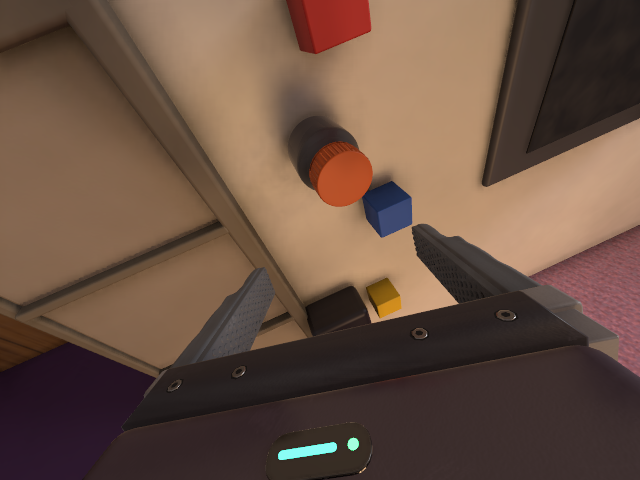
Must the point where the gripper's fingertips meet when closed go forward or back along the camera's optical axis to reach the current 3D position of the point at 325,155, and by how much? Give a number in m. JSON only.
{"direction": "forward", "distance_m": 0.028}

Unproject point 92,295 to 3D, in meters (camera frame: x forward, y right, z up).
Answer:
(0.307, -0.282, -0.069)

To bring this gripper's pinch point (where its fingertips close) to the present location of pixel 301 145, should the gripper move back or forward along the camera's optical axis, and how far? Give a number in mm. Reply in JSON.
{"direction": "forward", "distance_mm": 53}

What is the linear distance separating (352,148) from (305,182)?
0.062 m

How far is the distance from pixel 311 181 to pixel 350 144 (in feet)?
0.161

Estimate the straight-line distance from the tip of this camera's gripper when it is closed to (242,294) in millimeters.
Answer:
72

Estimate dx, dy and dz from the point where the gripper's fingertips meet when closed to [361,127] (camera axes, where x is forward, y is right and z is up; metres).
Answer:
(0.110, 0.035, 0.150)

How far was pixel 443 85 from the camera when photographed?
0.293 m

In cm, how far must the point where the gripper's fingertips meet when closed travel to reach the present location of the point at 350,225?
20.8

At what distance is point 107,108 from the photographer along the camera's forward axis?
0.203m

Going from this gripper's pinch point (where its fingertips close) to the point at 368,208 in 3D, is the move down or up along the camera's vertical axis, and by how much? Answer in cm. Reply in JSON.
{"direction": "up", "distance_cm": 6.1}

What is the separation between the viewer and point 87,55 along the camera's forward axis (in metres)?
0.182

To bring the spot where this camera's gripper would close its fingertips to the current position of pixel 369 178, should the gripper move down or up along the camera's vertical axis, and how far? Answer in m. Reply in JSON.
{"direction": "up", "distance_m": 0.073}

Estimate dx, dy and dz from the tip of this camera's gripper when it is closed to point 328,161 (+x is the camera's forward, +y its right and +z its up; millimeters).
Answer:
(20, -7, 81)

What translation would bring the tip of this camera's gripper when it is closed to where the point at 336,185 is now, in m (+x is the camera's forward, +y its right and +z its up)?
(0.037, 0.000, 0.065)

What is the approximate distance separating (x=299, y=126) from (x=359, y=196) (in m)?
0.100

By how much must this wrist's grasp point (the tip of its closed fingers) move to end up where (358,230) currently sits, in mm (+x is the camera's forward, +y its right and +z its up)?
(214, 48, 32)

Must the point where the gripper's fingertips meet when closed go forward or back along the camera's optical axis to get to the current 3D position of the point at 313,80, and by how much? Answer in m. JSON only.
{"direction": "forward", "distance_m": 0.065}

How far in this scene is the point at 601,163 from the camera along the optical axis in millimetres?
488

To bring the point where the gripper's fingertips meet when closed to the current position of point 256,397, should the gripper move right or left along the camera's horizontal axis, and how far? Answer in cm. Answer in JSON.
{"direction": "left", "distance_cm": 3.0}
